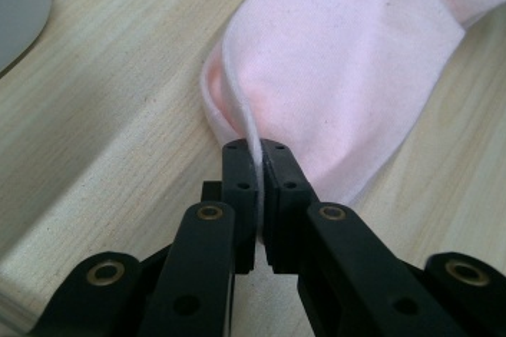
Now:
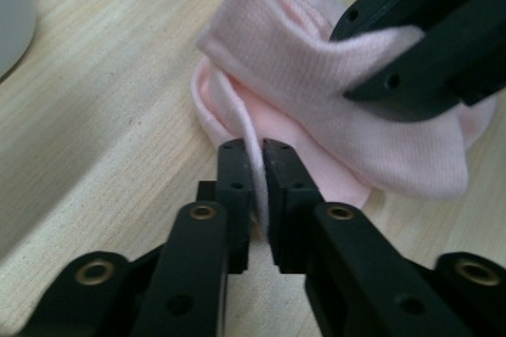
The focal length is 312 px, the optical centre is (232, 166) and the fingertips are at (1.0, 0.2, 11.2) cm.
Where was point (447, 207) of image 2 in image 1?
[455, 181]
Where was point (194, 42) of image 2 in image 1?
[205, 22]
